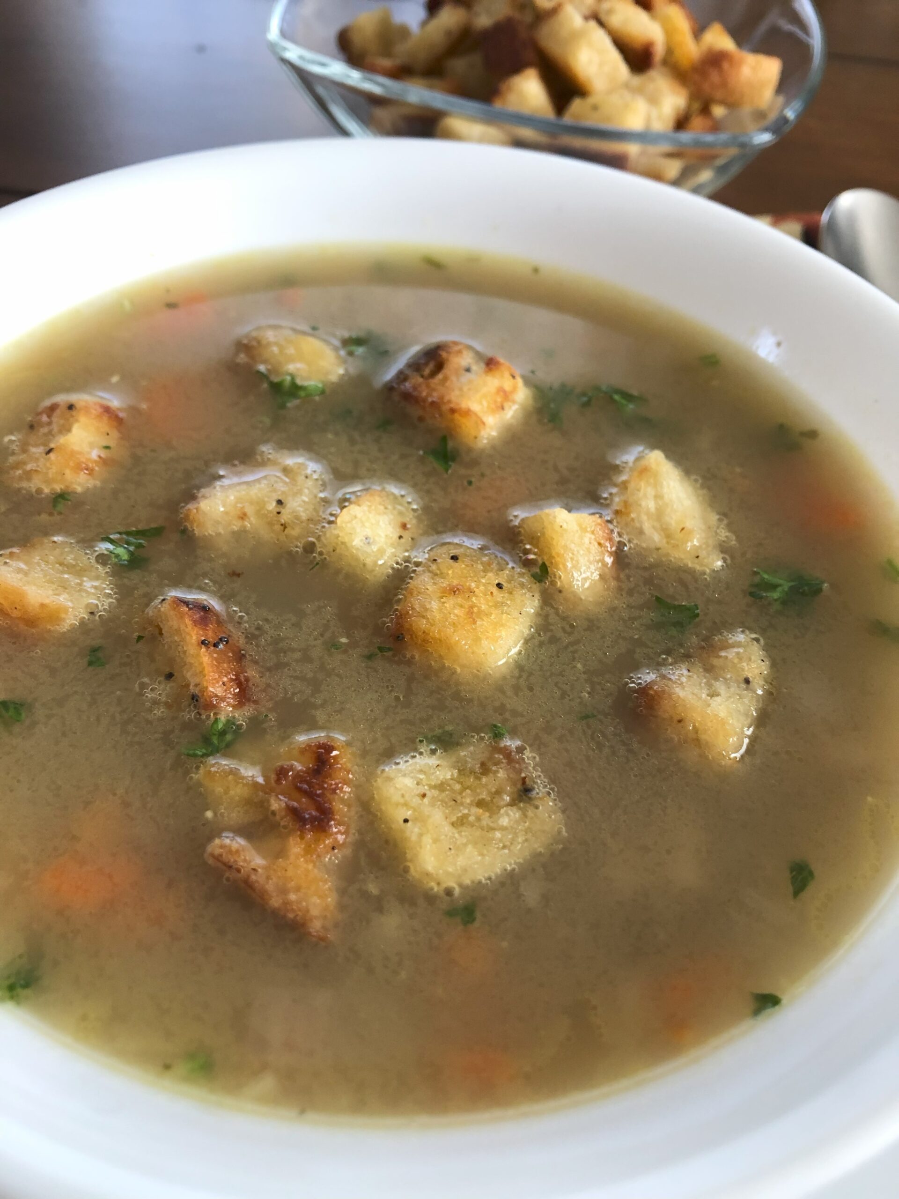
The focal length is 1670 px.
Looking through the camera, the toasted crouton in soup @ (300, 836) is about 23 centimeters away.
